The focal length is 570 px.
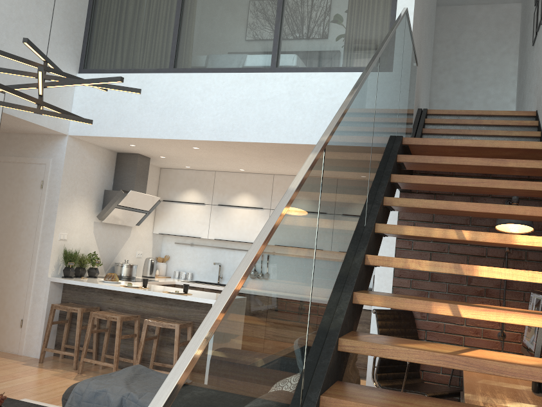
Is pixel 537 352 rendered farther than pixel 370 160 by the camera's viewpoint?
Yes

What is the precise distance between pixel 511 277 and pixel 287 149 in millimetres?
3414

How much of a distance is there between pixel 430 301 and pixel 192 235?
576cm

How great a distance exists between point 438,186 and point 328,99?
6.83ft

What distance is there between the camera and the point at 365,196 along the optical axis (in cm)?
296

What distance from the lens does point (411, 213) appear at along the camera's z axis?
5.01m

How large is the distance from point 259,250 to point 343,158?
104cm

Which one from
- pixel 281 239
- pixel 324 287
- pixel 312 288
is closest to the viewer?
pixel 281 239

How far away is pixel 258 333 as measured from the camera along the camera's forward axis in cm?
148

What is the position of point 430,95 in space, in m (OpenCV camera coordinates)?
(2.56, -1.73, 9.13)

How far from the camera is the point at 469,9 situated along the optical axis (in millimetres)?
9087

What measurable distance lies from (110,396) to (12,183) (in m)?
3.76

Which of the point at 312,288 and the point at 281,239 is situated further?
the point at 312,288

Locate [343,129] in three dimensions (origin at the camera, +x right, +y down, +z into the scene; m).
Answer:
(0.30, -0.30, 2.33)

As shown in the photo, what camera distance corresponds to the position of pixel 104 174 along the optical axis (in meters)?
6.92

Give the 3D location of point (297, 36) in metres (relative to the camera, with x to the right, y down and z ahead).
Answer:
(0.26, -1.64, 5.58)

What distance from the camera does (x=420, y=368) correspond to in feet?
15.9

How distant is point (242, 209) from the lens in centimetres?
774

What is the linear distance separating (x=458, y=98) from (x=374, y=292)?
7025 millimetres

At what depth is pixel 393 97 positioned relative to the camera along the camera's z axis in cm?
379

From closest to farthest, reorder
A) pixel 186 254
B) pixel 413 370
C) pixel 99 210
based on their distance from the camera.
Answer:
pixel 413 370 → pixel 99 210 → pixel 186 254

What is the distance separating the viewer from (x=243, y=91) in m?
5.64

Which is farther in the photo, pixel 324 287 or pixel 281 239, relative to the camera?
pixel 324 287
